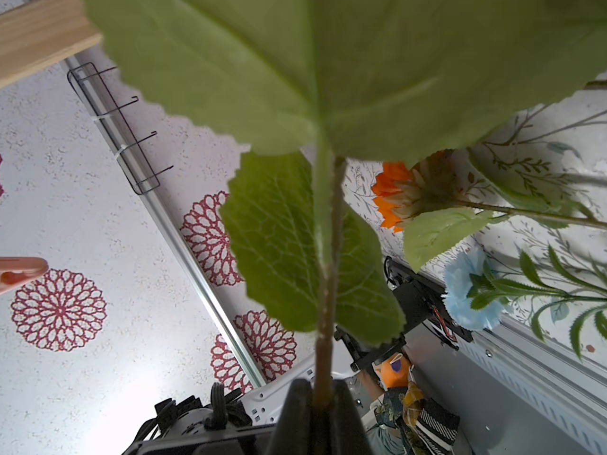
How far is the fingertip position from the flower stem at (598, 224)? ~20.5 cm
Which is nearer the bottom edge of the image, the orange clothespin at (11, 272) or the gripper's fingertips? the gripper's fingertips
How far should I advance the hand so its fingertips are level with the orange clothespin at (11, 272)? ~10.4 cm
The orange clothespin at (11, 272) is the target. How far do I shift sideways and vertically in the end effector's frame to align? 19.9 cm left, then 3.3 cm down
